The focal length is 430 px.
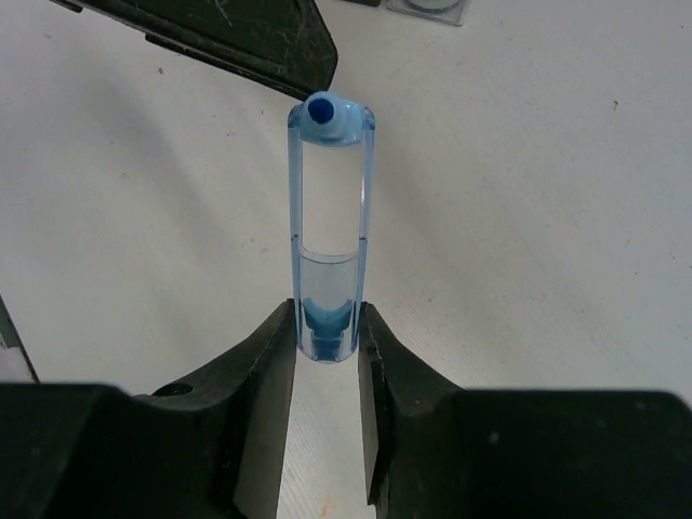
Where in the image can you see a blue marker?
(328, 216)

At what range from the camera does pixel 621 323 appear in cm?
32.7

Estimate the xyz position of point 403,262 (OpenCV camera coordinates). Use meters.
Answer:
(0.046, -0.003, 0.342)

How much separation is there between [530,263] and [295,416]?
220 mm

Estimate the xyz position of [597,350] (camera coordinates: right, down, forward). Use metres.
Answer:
(0.193, 0.065, 0.324)

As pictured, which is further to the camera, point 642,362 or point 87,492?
point 642,362

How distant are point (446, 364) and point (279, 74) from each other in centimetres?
26.7

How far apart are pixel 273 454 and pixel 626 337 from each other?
32.7 cm

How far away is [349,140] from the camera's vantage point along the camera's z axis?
12.3cm

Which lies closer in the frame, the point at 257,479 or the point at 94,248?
the point at 257,479

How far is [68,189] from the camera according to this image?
0.364 m

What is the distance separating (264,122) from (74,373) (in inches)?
10.15

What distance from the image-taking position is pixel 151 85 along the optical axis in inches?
15.10

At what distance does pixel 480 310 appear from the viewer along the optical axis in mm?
333

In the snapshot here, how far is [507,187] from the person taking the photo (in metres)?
0.353

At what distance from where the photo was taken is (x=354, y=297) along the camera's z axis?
0.455 feet

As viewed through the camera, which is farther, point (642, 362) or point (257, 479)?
point (642, 362)

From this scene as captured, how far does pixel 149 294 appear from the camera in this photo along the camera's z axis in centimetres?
34.2
